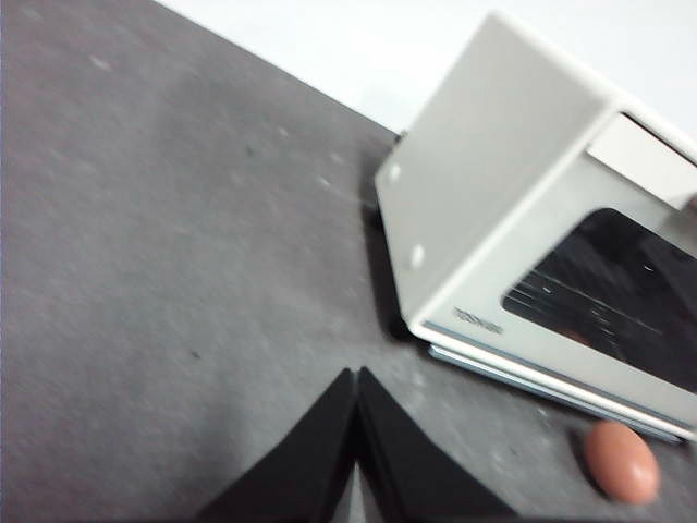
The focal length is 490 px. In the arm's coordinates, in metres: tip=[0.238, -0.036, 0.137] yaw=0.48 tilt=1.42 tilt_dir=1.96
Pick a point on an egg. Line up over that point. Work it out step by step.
Egg: at (623, 463)
Where the gripper would land: below the picture
Error right in the picture ~ 0.263 m
Error up in the picture ~ 0.133 m
Picture right, in the arm's axes = (cos(yaw), sin(yaw)) = (cos(0.48), sin(0.48)) = (0.887, 0.462)
Picture up, in the arm's axes = (-sin(yaw), cos(yaw)) = (-0.462, 0.887)
Move = error right * picture right + error up * picture up = 0.263 * (0.887, 0.462) + 0.133 * (-0.462, 0.887) = (0.172, 0.239) m
New position = tip + move = (0.238, -0.036) + (0.172, 0.239) = (0.410, 0.203) m
Length of the move = sqrt(0.172**2 + 0.239**2) = 0.294 m
Lined up already (within 0.02 m)? 0.294 >= 0.02, so no
